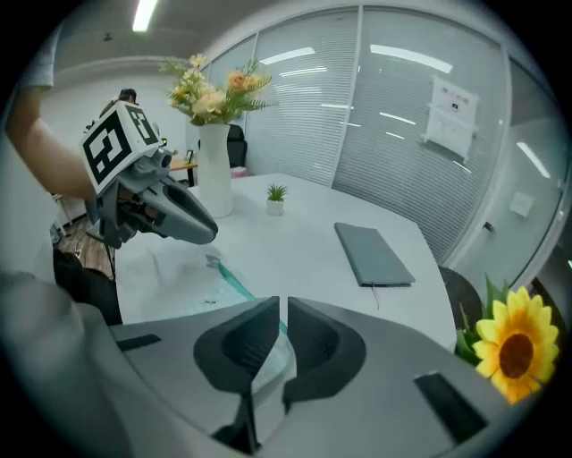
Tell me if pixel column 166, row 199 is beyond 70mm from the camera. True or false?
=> true
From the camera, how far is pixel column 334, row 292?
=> approx. 207mm
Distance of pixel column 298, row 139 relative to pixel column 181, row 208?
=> approx. 1145mm
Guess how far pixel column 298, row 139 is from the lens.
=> approx. 988mm
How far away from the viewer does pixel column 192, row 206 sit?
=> approx. 170mm
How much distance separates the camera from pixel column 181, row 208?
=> approx. 138mm
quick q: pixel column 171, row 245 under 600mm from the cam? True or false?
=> true
